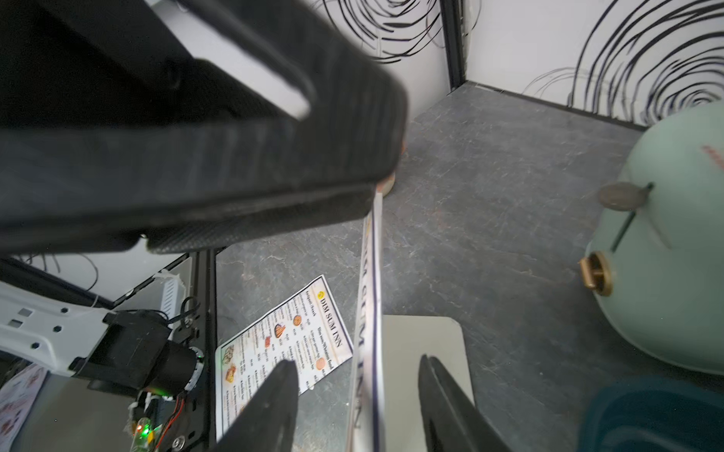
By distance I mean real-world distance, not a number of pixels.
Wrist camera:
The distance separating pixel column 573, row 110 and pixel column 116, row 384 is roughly 0.77 metres.
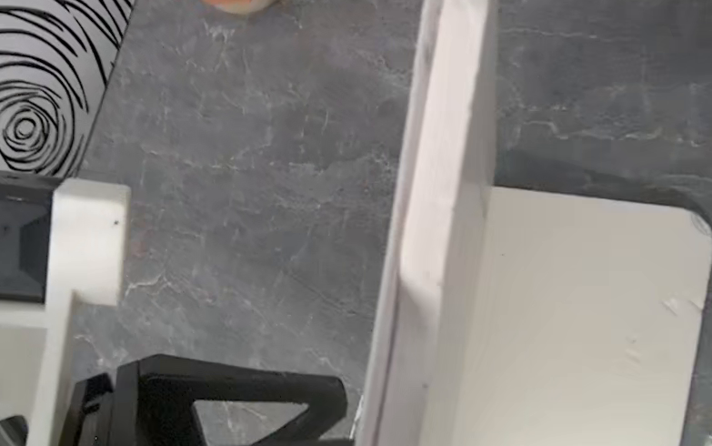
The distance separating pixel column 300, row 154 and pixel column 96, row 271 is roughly 0.24 metres.
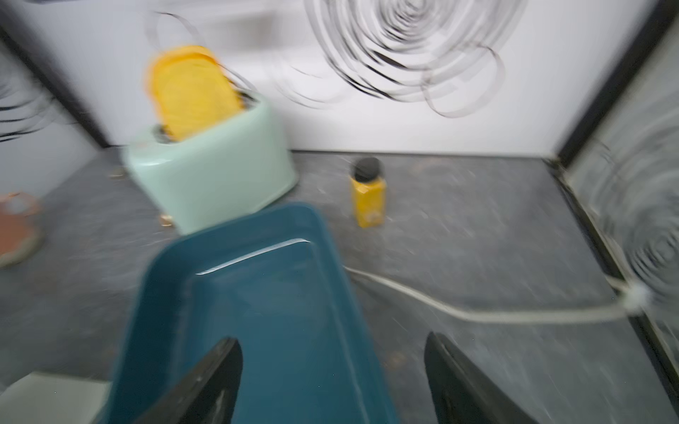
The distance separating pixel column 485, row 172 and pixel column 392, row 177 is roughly 0.17 metres.
